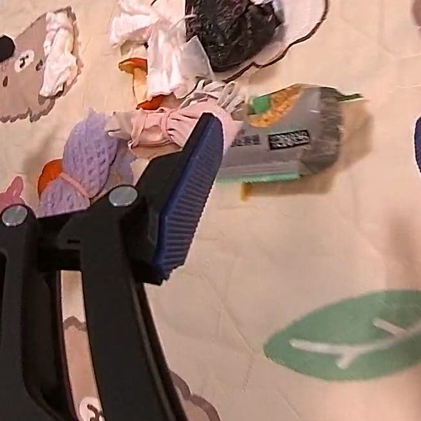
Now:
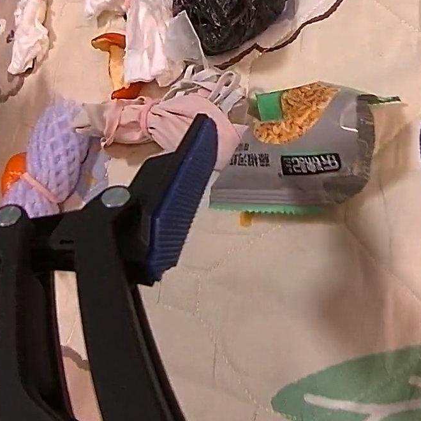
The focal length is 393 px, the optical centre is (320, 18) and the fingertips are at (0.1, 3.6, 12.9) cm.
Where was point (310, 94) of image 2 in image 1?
[289, 90]
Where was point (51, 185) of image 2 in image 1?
[85, 182]
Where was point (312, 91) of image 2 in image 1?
[292, 90]
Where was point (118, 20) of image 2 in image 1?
[140, 47]
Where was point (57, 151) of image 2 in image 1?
[90, 154]
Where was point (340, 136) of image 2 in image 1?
[308, 117]
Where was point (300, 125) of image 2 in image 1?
[280, 111]
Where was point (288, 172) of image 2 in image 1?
[273, 148]
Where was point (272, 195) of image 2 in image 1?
[263, 168]
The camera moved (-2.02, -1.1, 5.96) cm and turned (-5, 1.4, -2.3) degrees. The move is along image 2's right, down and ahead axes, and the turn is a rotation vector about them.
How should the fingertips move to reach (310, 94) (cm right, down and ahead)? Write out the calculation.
Match in image 1: (289, 90)
Lens distortion: small
Corrected for the turn = (289, 90) rotated by (5, -1.4, 2.3) degrees = (278, 54)
Disparity in y = 54 − 94 = -40 px
Pixels from centre = 54 − 18 = 36 px
Depth = (focal length × move down − pixels from centre × move ahead) / disparity = (393 × (-1.1) − 36 × 5.96) / (-40) = (-432.3 − 214.56) / (-40) = -646.86 / (-40) = 16.2 cm
Right of the camera = (x − centre x) × depth / focal length = (310 − 320) × 16.2 / 393 = -0.4 cm
Down from the camera = (y − centre y) × depth / focal length = (94 − 18) × 16.2 / 393 = 3.1 cm
From the fingertips = (right, down, depth) − fingertips = (-0.4, 3.1, 16.2) − (0.1, 3.6, 12.9) = (-0.5, -0.5, 3.3) cm
Between the fingers? no
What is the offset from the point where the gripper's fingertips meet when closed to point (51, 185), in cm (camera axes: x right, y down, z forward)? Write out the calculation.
Match in image 1: (85, 182)
Lens distortion: too large to triangulate
Depth by eye ≈ 19.9 cm
Right of the camera ≈ -18.0 cm
Down from the camera ≈ 11.3 cm
From the fingertips = (right, down, depth) − fingertips = (-18.0, 11.3, 19.9) − (0.1, 3.6, 12.9) = (-18.1, 7.7, 7.0) cm
Between the fingers? no
